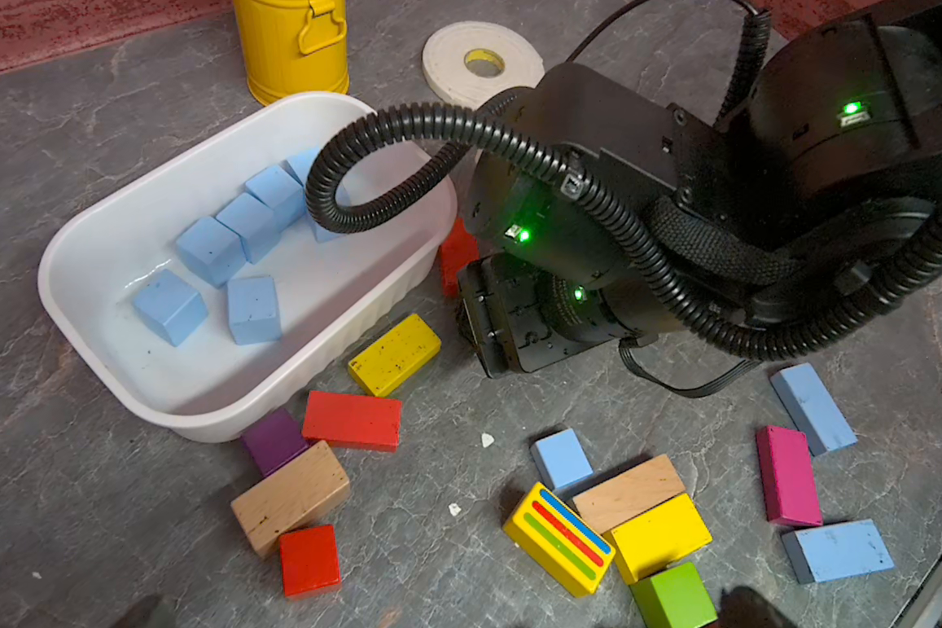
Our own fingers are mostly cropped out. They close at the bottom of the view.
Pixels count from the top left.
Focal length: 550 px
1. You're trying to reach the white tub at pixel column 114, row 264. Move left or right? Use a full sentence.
With respect to the fingers, the white tub at pixel column 114, row 264 is located on the left.
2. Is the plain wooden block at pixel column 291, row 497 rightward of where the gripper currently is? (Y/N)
N
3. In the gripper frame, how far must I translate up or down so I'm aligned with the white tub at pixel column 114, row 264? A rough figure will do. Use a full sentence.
The up/down offset of the white tub at pixel column 114, row 264 from the tool axis, in the gripper's frame, is 5 centimeters down.
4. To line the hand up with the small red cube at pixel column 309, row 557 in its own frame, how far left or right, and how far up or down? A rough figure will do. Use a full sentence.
The in-plane displacement from the gripper axis to the small red cube at pixel column 309, row 557 amounts to 7 centimeters left and 16 centimeters down.
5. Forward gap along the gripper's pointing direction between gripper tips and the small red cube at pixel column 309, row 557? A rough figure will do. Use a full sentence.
For the fingertips to be even with the small red cube at pixel column 309, row 557, the arm must advance 14 centimeters.
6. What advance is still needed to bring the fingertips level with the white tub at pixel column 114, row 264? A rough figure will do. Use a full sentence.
Ignoring sideways offset, the white tub at pixel column 114, row 264 is ahead of the fingertips along the approach axis by 28 centimeters.
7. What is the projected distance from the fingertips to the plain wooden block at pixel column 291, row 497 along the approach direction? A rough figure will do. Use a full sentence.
For the fingertips to be even with the plain wooden block at pixel column 291, row 497, the arm must advance 17 centimeters.
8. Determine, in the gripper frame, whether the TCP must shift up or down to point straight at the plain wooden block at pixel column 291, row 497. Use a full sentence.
In gripper coordinates, pointing straight at the plain wooden block at pixel column 291, row 497 requires the gripper to move down.
